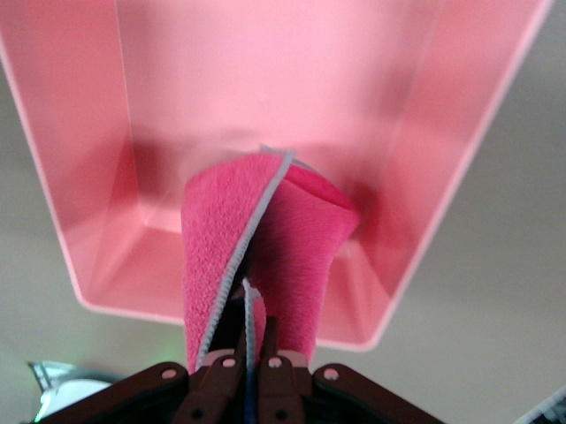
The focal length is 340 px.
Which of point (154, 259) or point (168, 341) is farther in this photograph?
point (168, 341)

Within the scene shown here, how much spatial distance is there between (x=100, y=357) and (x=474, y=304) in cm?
51.1

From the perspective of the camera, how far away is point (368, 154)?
289mm

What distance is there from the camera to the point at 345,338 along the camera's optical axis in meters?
0.284

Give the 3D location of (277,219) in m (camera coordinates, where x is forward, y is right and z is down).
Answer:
(0.200, -0.005, 0.004)

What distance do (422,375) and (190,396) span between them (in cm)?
47.1

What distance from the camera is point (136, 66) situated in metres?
0.259

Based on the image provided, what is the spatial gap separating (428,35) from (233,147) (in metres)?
0.169

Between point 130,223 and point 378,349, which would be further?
point 378,349

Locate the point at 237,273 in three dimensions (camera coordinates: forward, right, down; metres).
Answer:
(0.170, -0.024, 0.030)

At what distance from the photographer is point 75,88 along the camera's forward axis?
21.5 cm

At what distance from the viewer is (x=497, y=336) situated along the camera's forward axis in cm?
41.4

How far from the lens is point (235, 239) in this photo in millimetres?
174

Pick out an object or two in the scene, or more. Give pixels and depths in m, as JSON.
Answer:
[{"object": "bin", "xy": [80, 132], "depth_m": 0.228}, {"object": "cloth", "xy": [265, 256], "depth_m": 0.186}]

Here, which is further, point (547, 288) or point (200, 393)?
point (547, 288)

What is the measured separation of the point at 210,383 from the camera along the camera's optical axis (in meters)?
0.105

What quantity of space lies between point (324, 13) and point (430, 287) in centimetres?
29.2

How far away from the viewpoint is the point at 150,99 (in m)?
0.273
